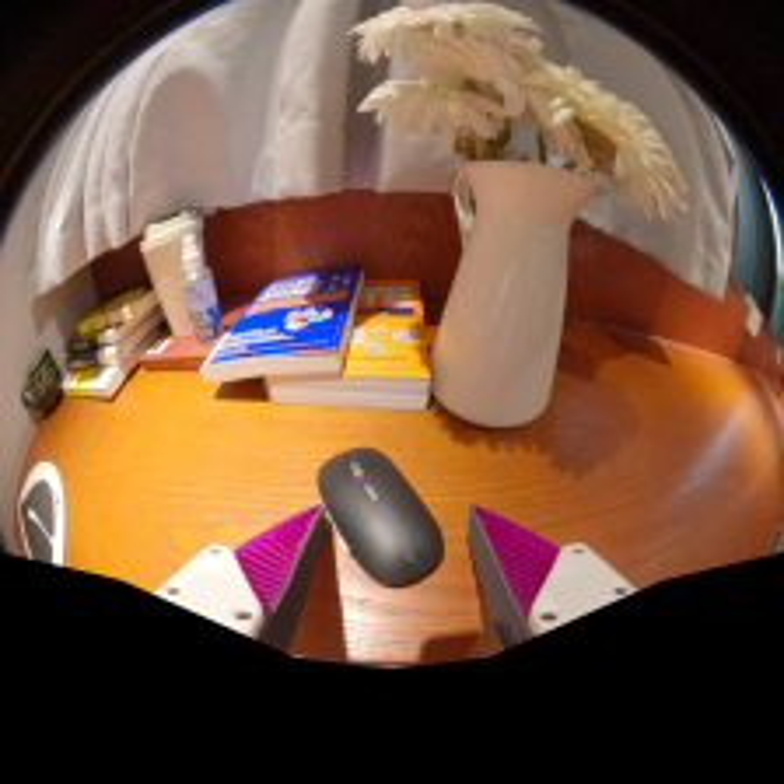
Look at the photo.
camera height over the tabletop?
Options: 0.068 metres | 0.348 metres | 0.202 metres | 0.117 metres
0.202 metres
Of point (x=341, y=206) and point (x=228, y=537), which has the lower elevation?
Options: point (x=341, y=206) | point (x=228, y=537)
point (x=228, y=537)
